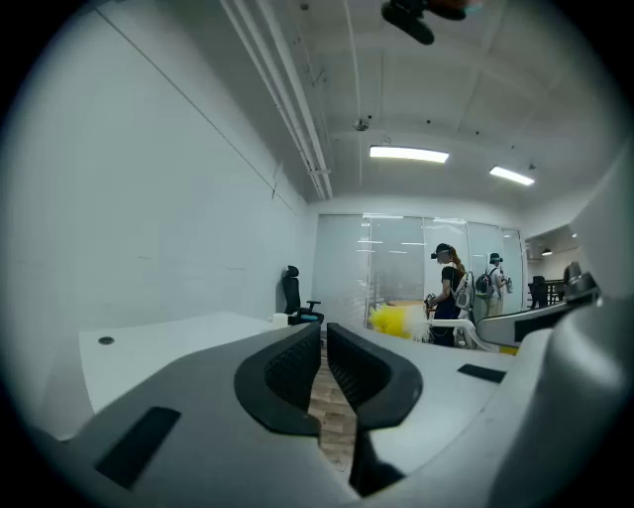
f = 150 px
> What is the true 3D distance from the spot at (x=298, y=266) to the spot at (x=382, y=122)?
315 cm.
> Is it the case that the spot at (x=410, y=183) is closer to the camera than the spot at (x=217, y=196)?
No.
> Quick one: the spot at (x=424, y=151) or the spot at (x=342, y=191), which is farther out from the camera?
The spot at (x=342, y=191).
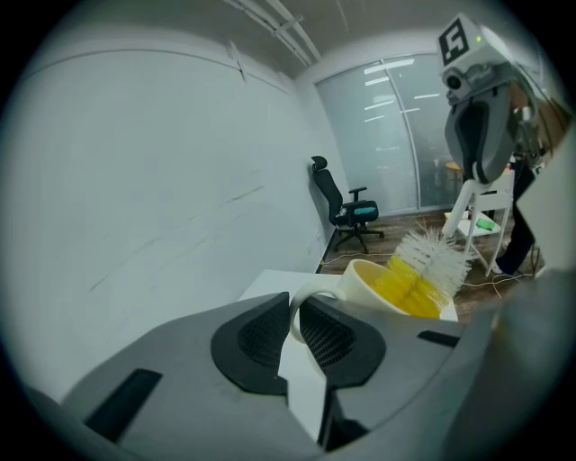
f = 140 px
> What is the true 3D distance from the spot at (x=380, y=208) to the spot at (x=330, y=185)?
113 cm.
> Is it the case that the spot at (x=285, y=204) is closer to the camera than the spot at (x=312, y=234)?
Yes.
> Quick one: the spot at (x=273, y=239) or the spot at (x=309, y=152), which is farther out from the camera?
The spot at (x=309, y=152).
